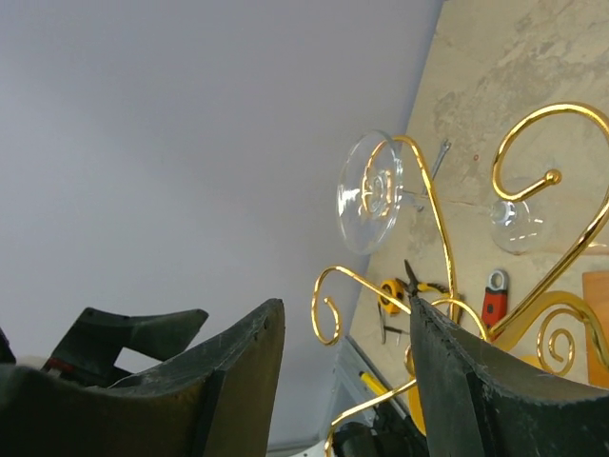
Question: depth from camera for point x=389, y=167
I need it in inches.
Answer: Approximately 9.0 inches.

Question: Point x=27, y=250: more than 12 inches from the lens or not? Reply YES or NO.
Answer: YES.

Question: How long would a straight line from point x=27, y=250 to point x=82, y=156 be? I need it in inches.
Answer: Approximately 6.8 inches.

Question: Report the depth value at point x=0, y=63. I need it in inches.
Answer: Approximately 23.9 inches.

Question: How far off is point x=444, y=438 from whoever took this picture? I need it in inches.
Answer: Approximately 3.4 inches.

